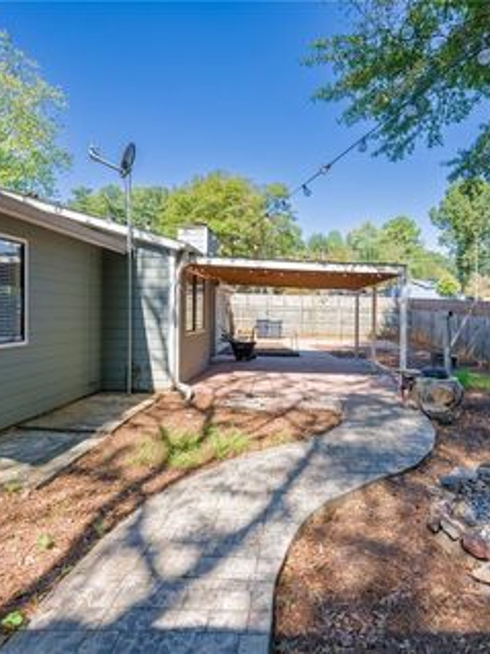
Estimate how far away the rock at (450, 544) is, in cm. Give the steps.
Edge pixels: (434, 536), (463, 552)
Real size: about 21.8 cm
Size in the image = sqrt((463 - 434)^2 + (552 - 536)^2) = 33 px
Focal length: about 410 px
Distance from the camera = focal length * real size / size in the image = 410 * 21.8 / 33 = 270.8 cm
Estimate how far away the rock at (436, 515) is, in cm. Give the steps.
Edge pixels: (436, 501), (435, 533)
Real size: about 21.8 cm
Size in the image = sqrt((436 - 435)^2 + (533 - 501)^2) = 32 px
Distance from the camera = focal length * real size / size in the image = 410 * 21.8 / 32 = 279.3 cm
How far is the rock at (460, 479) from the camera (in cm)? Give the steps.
Edge pixels: (442, 488), (474, 469)
Real size: about 30.1 cm
Size in the image = sqrt((474 - 442)^2 + (488 - 469)^2) = 37 px
Distance from the camera = focal length * real size / size in the image = 410 * 30.1 / 37 = 333.5 cm
